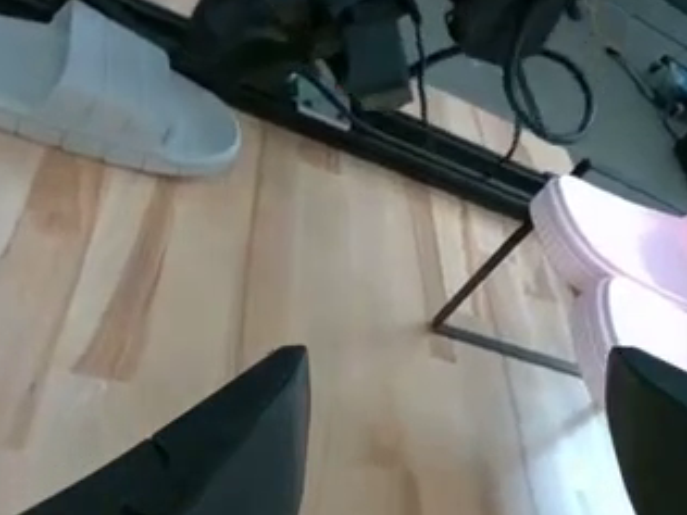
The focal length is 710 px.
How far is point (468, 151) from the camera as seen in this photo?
0.697 m

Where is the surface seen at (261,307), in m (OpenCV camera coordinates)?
(-0.052, 0.033, 0.471)

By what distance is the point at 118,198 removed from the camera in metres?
0.476

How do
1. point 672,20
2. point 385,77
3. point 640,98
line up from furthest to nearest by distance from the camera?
point 672,20, point 640,98, point 385,77

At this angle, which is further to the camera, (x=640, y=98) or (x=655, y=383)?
(x=640, y=98)

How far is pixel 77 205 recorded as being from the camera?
45.8 centimetres

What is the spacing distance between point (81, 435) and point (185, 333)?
0.290ft

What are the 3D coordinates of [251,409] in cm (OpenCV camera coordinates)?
(-1.0, 1.8, 8.4)

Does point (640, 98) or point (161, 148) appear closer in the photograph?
point (161, 148)

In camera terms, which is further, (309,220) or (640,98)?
(640,98)

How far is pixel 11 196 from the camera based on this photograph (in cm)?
43.9

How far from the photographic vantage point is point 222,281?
0.470m

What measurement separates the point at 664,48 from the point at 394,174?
14.288 ft

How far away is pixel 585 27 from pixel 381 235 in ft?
13.408

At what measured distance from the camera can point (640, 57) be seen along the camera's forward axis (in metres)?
4.156

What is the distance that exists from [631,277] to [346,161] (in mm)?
319

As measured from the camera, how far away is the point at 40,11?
1.787ft

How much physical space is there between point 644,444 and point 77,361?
1.139 feet

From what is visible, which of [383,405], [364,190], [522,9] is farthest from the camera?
[364,190]

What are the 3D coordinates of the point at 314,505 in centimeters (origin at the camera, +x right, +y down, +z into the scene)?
(-1.5, 13.6, 39.4)

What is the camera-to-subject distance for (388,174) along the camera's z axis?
0.643 m

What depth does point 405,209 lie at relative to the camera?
62.0cm

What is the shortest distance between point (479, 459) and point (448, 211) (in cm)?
25.3
